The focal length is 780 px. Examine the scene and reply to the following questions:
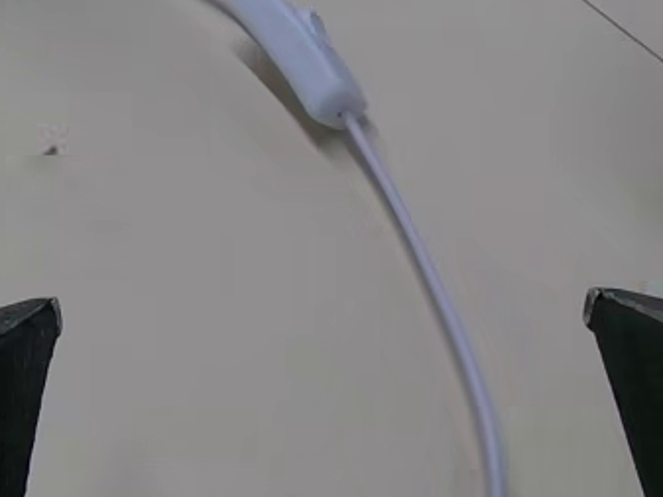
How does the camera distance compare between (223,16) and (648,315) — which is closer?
(648,315)

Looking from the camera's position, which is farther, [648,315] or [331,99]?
[331,99]

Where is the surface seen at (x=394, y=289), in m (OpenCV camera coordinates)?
(0.017, 0.011, 0.215)

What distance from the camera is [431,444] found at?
18.7 centimetres

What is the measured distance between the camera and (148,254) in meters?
0.207

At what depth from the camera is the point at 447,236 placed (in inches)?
9.07

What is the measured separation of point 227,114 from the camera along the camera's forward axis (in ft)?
0.806

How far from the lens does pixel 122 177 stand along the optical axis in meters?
0.222

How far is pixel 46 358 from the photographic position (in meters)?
0.096

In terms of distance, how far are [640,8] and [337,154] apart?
0.164 meters

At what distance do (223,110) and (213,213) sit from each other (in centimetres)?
4.2

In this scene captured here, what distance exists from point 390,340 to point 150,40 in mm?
135

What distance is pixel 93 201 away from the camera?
215 mm

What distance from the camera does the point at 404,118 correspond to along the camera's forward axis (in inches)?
10.16

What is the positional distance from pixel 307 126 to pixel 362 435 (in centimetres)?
10.5

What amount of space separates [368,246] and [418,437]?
0.058 m

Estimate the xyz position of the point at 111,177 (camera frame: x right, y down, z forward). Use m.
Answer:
(-0.064, -0.021, 0.221)

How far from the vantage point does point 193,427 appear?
17.1 cm

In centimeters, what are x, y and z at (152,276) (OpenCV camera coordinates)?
(-4.8, 0.7, 20.3)

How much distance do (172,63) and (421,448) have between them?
0.149m
